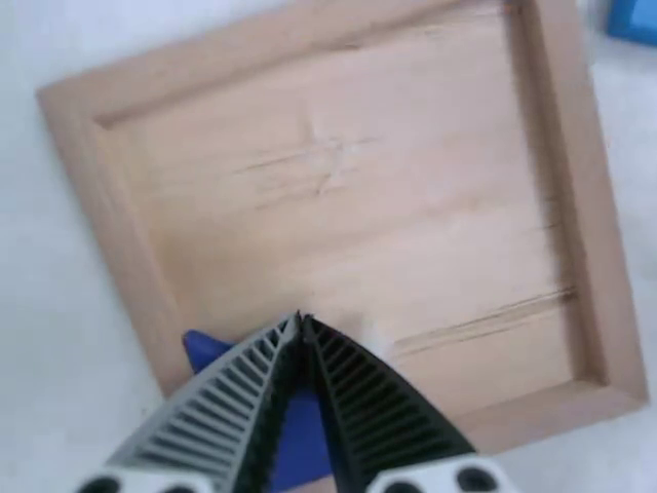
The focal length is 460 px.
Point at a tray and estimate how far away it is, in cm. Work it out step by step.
Location: (112, 204)
Opposite edges: (115, 281), (610, 185)
Size in the image = sqrt((610 - 115)**2 + (281 - 185)**2) = 504 px
Actual size ~ 12.6 cm
Depth = focal length * actual size / size in the image = 460 * 12.6 / 504 = 11.5 cm
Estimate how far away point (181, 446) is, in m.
0.083
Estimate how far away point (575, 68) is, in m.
0.111
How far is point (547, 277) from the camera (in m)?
0.121
